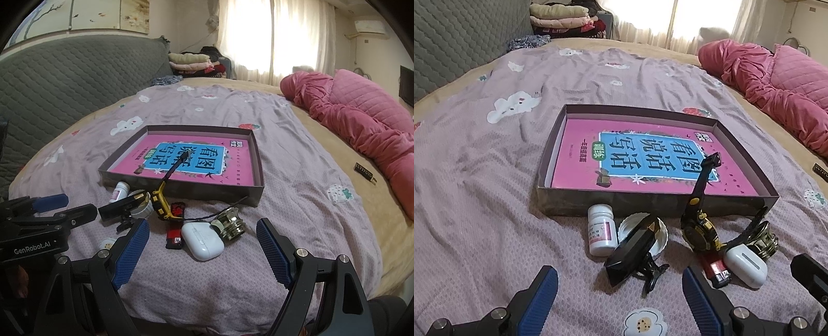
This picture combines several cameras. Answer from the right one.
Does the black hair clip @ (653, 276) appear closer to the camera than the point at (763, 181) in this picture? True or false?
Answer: true
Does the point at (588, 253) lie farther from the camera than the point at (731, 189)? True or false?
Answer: false
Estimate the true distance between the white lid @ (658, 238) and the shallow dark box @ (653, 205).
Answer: around 3.6 centimetres
